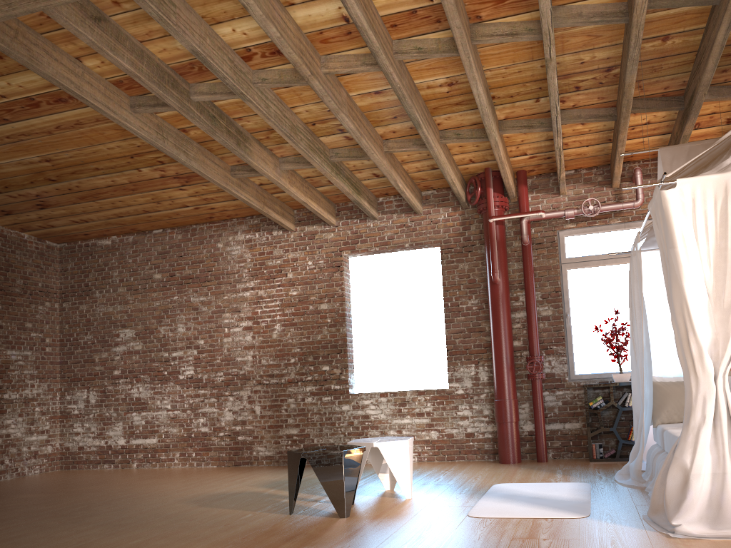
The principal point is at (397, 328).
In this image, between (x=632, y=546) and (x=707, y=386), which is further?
(x=707, y=386)

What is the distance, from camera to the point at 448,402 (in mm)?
7664

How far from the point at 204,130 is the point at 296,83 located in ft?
3.24

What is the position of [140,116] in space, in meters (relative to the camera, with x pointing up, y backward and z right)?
(1.85, -5.49, -2.25)

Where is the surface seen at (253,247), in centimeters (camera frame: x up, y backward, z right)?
(110, -858, -195)

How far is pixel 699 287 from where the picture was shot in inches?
149

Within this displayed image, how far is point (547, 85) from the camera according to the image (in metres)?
5.49

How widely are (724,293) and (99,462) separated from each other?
8418 mm

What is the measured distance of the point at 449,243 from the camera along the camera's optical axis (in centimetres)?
782

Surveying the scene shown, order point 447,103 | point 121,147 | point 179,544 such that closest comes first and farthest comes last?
point 179,544 → point 447,103 → point 121,147

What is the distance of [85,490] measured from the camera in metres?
6.90

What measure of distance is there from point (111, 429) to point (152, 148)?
14.7 feet

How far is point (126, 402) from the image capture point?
29.4ft

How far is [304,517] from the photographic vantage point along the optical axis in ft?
15.5

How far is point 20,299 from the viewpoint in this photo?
8789 mm

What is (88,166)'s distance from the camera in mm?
6773

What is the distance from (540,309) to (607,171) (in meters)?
1.78

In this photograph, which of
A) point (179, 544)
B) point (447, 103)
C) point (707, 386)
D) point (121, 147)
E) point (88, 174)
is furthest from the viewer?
point (88, 174)

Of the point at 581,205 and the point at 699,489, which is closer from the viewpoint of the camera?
the point at 699,489

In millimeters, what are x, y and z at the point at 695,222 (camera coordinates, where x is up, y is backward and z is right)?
(637, -3776, 1789)

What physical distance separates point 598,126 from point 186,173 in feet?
14.6

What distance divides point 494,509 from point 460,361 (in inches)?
126

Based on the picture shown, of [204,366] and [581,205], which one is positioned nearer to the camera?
[581,205]
